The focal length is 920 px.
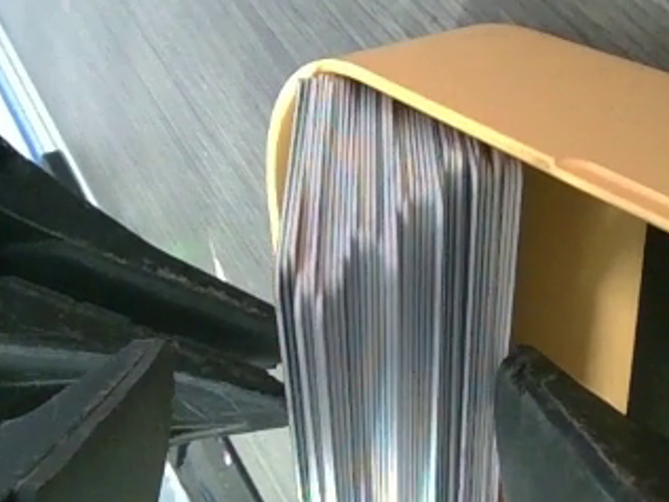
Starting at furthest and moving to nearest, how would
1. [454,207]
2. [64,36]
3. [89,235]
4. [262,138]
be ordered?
1. [64,36]
2. [262,138]
3. [89,235]
4. [454,207]

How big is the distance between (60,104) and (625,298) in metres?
0.43

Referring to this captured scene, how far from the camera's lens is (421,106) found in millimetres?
133

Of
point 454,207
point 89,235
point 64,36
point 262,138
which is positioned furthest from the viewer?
point 64,36

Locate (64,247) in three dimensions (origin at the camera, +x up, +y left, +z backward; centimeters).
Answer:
(0.1, 5.9, -19.9)

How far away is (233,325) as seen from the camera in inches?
8.09

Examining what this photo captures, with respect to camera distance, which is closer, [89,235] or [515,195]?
[515,195]

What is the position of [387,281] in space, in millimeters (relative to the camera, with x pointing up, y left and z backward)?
(-5, -8, -145)

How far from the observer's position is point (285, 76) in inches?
10.34

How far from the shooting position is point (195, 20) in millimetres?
309

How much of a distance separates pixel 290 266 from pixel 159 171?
10.43 inches

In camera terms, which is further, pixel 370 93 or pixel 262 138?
pixel 262 138

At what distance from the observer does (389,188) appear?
5.65 inches

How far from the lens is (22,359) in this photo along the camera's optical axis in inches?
7.60

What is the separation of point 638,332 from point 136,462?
84 mm

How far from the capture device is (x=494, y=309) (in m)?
0.15

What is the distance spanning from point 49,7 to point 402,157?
1.242ft

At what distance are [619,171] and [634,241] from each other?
42 millimetres

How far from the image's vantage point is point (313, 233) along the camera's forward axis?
5.67 inches

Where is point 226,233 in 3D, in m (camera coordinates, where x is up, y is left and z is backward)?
(0.007, 0.041, -0.348)

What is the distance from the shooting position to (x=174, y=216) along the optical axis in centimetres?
40.0

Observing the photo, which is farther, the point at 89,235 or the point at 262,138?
the point at 262,138
